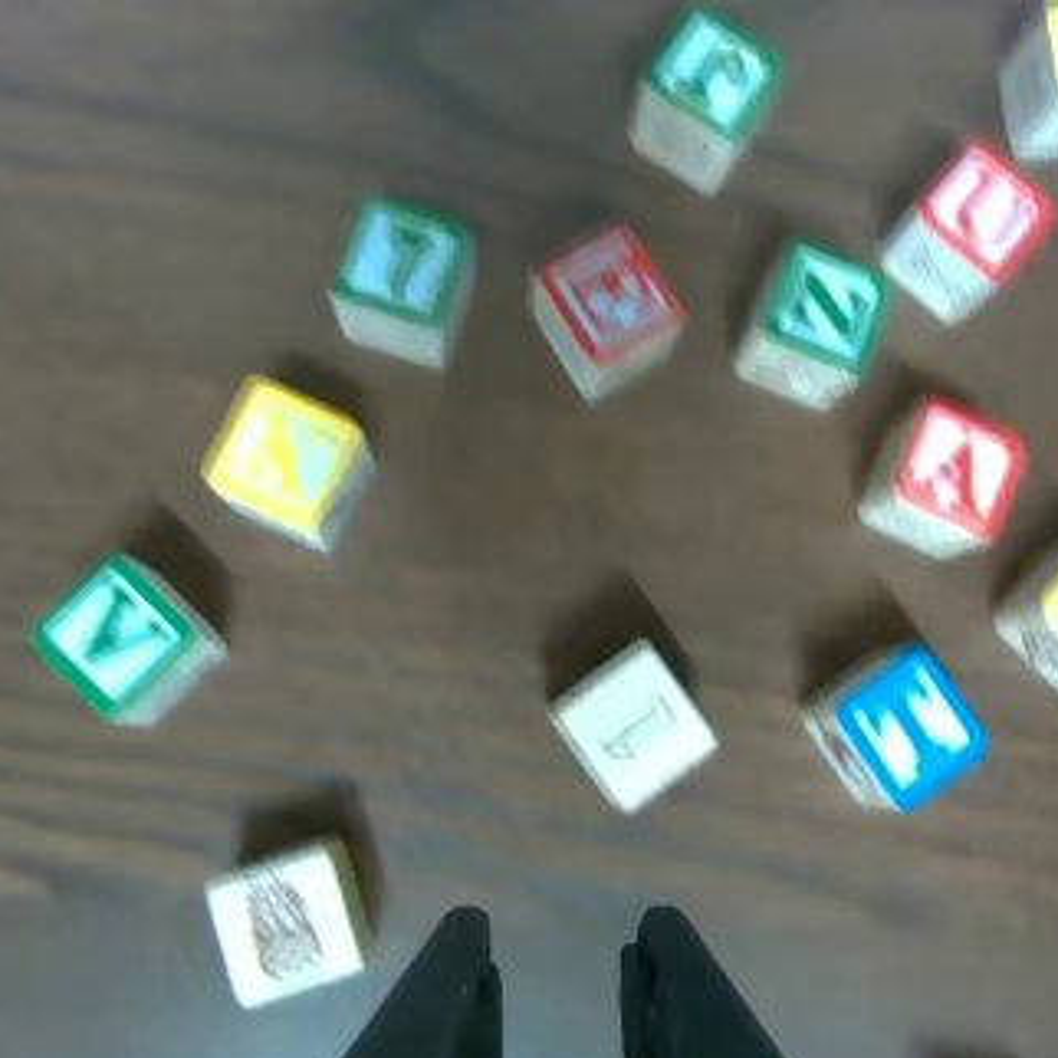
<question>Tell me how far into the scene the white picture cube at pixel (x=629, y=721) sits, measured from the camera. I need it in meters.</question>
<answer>About 0.265 meters</answer>
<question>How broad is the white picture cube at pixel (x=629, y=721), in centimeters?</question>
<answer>About 3.1 centimeters</answer>
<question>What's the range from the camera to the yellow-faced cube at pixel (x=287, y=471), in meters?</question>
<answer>About 0.267 meters</answer>
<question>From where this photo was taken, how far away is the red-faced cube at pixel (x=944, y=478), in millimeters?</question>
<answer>About 281 millimeters</answer>
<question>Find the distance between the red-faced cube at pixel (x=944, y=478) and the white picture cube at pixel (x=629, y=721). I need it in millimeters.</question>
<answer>About 106 millimeters</answer>
